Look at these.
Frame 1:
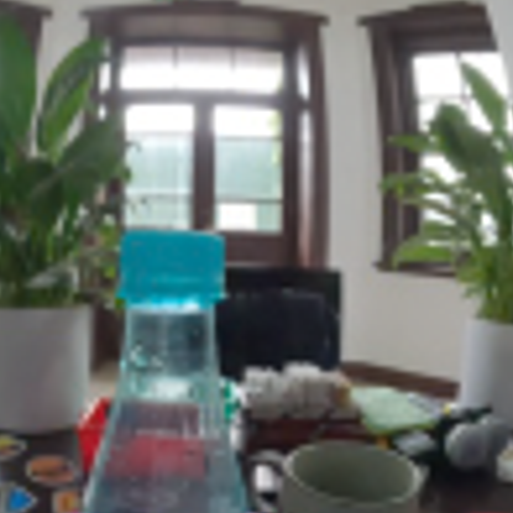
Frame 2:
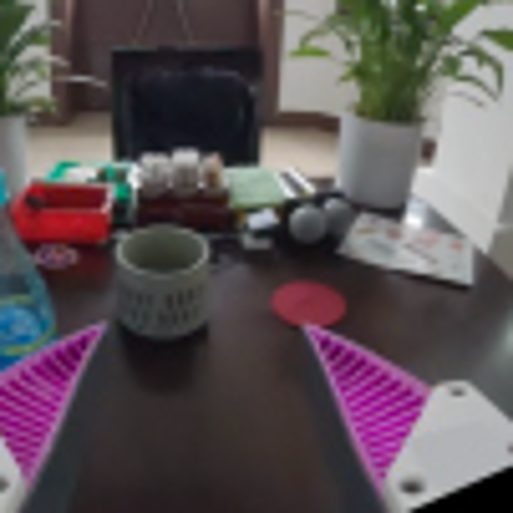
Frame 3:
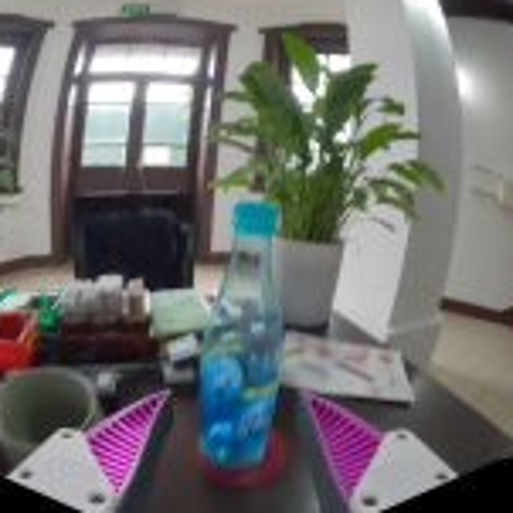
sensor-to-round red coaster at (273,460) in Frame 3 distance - 0.23 m
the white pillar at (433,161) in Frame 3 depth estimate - 1.04 m
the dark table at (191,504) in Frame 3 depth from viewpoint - 0.18 m
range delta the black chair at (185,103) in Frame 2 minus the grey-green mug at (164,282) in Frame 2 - 0.66 m
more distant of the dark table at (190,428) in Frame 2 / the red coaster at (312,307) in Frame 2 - The red coaster
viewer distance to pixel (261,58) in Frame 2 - 1.18 m
